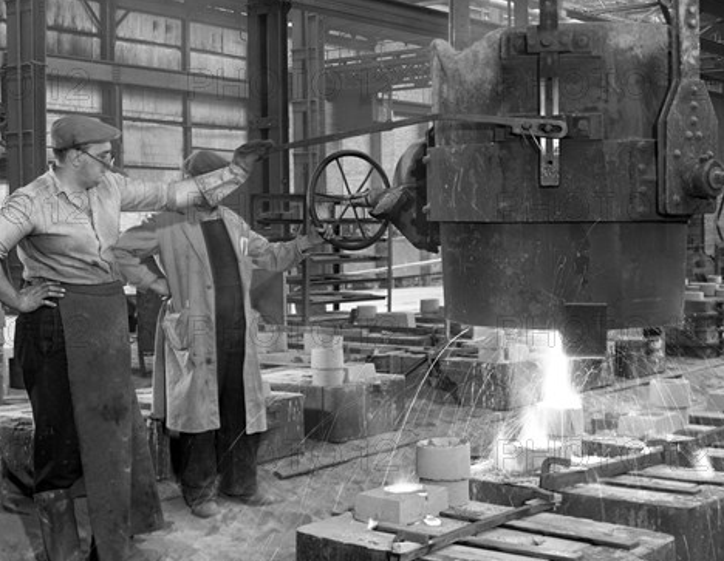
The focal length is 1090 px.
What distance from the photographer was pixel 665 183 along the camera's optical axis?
121 inches

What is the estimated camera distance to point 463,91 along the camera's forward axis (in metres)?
3.18

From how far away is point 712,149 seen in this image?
3141 mm

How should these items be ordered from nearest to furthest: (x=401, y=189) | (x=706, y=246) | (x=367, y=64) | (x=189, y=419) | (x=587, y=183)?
(x=587, y=183), (x=401, y=189), (x=189, y=419), (x=706, y=246), (x=367, y=64)

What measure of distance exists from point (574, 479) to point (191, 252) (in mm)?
1855

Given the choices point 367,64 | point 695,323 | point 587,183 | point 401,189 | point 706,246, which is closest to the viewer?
point 587,183

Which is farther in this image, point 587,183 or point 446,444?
point 446,444

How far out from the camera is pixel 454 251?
3292mm

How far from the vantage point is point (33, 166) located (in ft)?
27.4

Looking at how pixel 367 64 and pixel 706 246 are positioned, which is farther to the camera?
pixel 367 64

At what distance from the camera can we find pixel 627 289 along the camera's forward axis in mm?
3120

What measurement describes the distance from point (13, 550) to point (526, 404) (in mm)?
4035

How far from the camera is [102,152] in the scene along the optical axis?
147 inches

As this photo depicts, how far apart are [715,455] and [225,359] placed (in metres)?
2.05

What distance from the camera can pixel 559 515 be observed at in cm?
359

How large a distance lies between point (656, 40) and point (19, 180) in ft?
20.5

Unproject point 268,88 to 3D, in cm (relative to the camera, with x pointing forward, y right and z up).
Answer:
(994, -85, 174)

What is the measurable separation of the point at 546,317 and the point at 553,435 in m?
1.53

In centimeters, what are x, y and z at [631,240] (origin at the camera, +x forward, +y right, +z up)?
(310, 76, 11)

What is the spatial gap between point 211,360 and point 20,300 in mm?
1184

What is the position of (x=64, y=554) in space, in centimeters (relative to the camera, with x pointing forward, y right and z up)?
(364, -100, -92)

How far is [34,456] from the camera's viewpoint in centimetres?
367

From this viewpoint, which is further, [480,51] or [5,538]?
[5,538]
